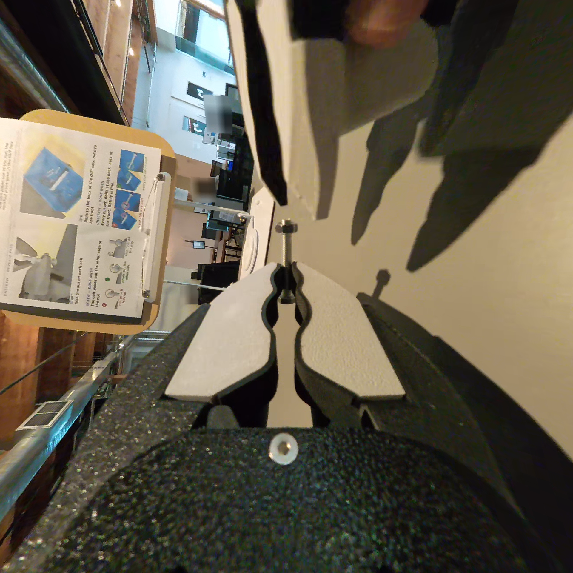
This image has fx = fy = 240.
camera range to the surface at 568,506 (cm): 6.7
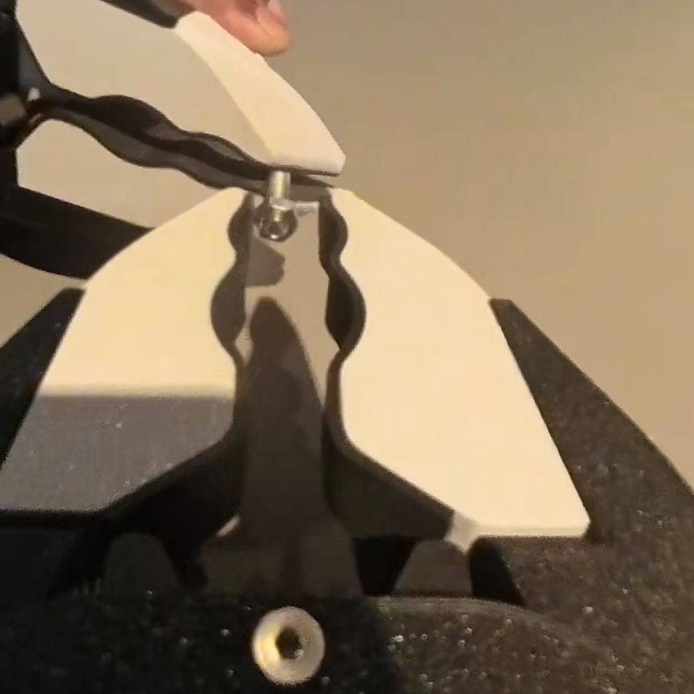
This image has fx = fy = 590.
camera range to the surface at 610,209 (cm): 26.9
